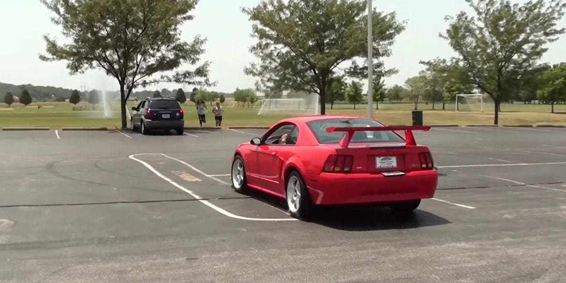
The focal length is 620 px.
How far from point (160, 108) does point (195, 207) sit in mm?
18817

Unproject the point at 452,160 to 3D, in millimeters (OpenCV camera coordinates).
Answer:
(4419, 492, 16141)

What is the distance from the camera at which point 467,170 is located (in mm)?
13859

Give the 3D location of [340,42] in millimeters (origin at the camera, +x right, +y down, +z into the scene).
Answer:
(3217, -5492, 34469)

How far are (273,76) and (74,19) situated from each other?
37.5 ft

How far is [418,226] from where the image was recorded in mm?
7648

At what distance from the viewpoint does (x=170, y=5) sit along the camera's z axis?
30.3 meters

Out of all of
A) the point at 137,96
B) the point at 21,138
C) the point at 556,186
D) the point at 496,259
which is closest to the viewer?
the point at 496,259

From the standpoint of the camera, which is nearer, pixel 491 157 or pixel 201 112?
pixel 491 157

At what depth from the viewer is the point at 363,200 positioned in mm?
7551

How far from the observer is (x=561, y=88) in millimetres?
78938

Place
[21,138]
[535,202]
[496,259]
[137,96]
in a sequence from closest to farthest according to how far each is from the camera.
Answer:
[496,259]
[535,202]
[21,138]
[137,96]

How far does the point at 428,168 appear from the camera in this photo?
7941 mm

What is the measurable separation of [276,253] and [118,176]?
683 centimetres

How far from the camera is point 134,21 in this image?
3014cm

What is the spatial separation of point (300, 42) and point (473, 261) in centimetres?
2842

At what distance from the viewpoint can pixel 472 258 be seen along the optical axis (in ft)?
19.6

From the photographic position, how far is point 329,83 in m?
35.7

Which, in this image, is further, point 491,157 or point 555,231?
point 491,157

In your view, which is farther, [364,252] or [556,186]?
[556,186]

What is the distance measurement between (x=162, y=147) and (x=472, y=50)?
1038 inches

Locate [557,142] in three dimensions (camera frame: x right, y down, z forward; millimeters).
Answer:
(10396, 37, 23453)

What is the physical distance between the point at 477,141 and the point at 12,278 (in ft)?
68.7
